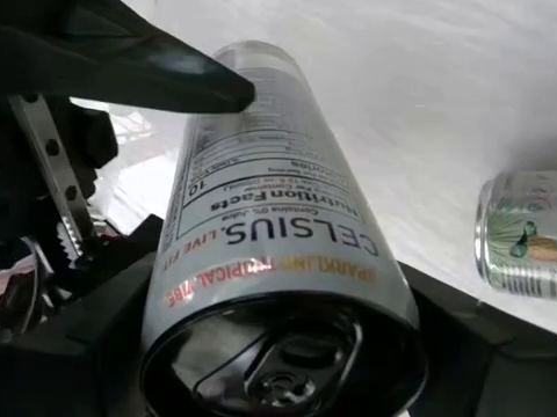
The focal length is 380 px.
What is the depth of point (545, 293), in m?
0.147
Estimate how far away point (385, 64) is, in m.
0.216
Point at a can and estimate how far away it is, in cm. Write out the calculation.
Pixel: (542, 239)
Edge pixels: (542, 172), (542, 297)
Size in pixels = 297 - 172 = 125 px
Real size: about 5.0 cm
Depth = focal length * real size / size in pixels = 380 * 5.0 / 125 = 15.2 cm
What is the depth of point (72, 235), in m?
0.166
